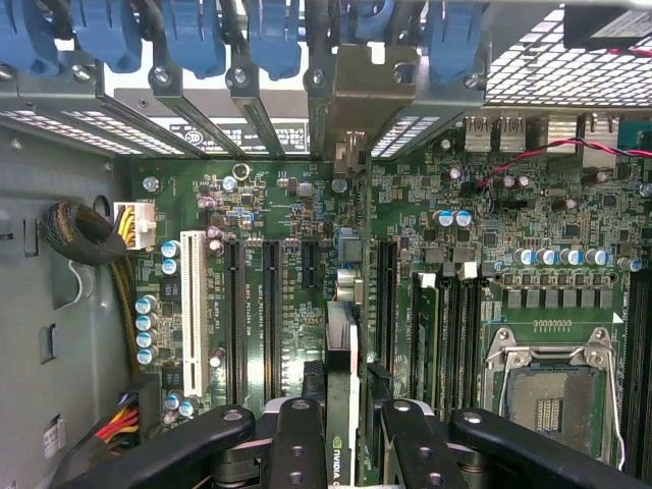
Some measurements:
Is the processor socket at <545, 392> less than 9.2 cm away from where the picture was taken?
no
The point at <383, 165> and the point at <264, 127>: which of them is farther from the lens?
point at <383, 165>
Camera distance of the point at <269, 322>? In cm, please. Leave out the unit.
21.9
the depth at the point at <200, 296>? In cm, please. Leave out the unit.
20.8
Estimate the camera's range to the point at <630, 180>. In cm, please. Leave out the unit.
22.0
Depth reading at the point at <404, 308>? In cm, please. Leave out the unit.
22.1
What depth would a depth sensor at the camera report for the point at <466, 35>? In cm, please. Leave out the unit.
9.1
